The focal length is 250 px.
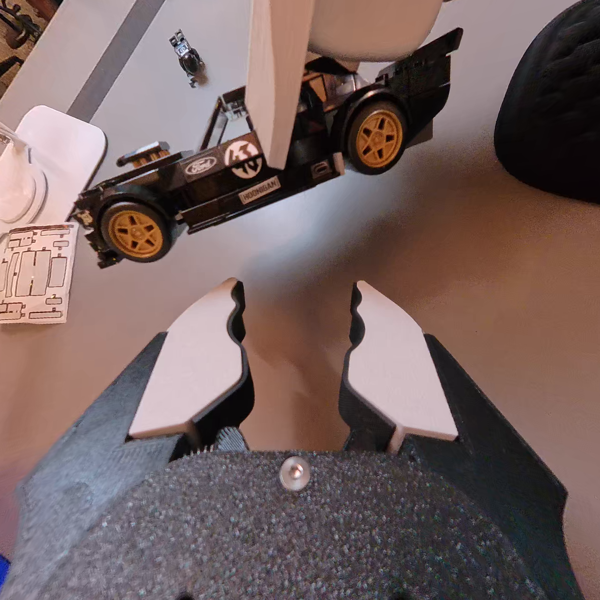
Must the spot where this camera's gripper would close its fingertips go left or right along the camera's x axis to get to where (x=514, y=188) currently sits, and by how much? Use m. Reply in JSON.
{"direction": "right", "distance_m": 0.140}

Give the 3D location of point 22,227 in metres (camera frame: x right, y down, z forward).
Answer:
(-0.299, -0.078, 0.271)

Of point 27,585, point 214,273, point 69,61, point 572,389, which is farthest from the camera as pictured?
point 69,61

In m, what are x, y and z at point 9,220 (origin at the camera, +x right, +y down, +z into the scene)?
(-0.328, -0.090, 0.284)

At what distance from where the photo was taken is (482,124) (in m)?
0.174

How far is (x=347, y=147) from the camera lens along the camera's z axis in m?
0.093

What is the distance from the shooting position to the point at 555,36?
15.2 cm

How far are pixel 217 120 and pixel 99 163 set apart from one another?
27.6 centimetres

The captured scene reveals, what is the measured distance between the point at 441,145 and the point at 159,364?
21.9 cm

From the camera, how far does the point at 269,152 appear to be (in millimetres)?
89

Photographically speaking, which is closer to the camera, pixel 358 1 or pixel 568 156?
pixel 358 1

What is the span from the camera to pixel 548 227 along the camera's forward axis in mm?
154

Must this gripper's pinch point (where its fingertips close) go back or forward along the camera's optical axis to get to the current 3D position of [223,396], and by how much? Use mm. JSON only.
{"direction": "back", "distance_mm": 76}

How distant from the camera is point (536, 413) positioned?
0.465ft

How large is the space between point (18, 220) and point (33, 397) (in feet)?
0.650

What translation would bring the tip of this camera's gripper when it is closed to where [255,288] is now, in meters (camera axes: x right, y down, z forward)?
(-0.034, 0.000, 0.059)

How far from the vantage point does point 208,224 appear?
4.07 inches

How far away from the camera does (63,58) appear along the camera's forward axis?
32.8cm

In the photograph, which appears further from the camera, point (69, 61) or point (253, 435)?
point (69, 61)

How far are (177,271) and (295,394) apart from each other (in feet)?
0.488

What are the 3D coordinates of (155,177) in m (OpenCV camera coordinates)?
(-0.053, -0.045, 0.093)

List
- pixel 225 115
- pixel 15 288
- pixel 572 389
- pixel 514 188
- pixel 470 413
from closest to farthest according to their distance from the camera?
pixel 470 413 < pixel 225 115 < pixel 572 389 < pixel 514 188 < pixel 15 288

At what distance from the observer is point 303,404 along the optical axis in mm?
178

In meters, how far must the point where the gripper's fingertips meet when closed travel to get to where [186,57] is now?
0.262

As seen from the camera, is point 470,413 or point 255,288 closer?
point 470,413

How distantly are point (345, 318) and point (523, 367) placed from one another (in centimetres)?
10.6
